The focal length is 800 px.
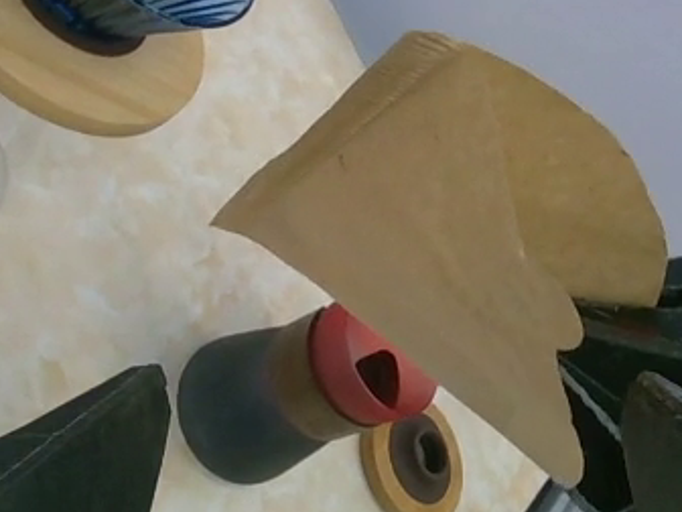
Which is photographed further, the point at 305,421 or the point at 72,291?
the point at 72,291

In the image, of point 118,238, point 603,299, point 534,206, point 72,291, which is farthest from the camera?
point 118,238

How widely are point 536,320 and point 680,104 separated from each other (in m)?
0.56

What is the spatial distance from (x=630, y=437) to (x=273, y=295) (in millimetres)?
422

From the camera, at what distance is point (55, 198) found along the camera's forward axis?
0.46 metres

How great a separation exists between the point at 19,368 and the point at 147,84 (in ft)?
0.54

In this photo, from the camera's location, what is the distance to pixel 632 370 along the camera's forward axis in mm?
184

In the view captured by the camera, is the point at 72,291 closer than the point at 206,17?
No

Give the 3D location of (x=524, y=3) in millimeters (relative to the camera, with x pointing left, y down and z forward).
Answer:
(-166, -227, 715)

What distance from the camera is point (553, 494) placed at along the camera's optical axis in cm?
70.6

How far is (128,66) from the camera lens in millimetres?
329

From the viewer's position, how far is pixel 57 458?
10.3 cm

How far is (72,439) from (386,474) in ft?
1.50

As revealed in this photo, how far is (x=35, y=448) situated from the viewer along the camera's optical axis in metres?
0.10

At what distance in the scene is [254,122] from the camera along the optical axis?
0.60 meters

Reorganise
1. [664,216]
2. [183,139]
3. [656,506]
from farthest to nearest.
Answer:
[664,216] → [183,139] → [656,506]

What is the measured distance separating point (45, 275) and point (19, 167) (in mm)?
63

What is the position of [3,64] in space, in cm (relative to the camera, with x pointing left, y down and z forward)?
(11.8, -6.7, 28.7)

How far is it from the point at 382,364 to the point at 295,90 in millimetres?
322

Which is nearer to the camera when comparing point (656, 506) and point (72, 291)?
point (656, 506)

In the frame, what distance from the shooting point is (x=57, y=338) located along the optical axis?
42.2cm

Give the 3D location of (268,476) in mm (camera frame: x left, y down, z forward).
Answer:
(42, 129, 460)

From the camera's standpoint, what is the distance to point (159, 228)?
19.68 inches
